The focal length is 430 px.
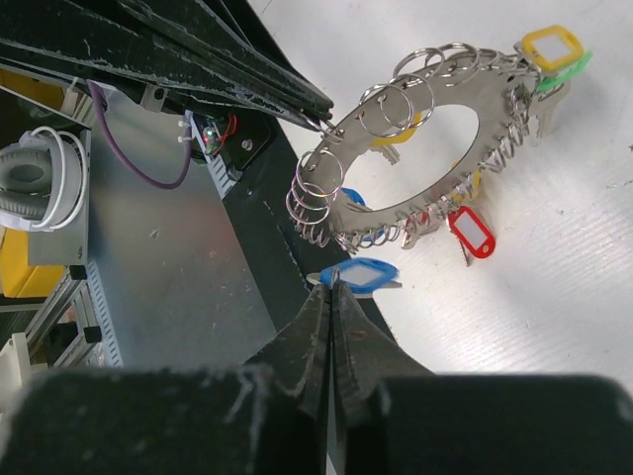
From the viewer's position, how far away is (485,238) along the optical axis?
0.33 m

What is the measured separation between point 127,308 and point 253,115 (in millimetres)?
383

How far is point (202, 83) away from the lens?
0.16 m

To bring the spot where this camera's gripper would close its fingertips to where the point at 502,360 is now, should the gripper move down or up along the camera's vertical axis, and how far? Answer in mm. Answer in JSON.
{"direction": "down", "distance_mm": 74}

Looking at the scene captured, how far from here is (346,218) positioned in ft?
0.73

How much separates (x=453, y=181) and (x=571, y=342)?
0.507 ft

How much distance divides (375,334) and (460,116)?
0.30 meters

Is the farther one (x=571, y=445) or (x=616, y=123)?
(x=616, y=123)

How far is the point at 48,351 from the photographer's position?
2.836ft

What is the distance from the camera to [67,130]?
2.512ft

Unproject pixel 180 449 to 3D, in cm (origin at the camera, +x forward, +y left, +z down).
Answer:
(3.0, 1.0, 1.5)

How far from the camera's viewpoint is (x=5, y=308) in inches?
93.80

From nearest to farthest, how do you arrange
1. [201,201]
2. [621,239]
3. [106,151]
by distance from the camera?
[621,239], [201,201], [106,151]

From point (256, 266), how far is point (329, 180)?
12.27 inches

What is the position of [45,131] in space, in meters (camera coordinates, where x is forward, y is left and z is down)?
(0.773, 0.478, -0.188)

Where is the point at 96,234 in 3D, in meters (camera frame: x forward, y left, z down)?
(0.764, 0.385, -0.006)

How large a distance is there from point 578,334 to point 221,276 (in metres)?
0.40

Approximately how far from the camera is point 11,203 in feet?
2.51

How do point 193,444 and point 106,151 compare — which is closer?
point 193,444

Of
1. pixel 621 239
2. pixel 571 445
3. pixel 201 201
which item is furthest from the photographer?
pixel 201 201

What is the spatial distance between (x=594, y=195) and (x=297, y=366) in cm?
28.9

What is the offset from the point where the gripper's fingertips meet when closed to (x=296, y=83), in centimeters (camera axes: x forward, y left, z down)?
(1.8, 1.3, -7.9)

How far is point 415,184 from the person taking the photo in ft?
1.23

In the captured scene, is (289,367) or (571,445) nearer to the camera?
(571,445)

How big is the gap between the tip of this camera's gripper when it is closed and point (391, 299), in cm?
24.4

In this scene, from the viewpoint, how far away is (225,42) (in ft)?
0.52

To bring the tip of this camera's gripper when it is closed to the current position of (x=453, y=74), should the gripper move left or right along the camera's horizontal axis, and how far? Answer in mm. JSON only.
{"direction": "right", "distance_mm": 52}
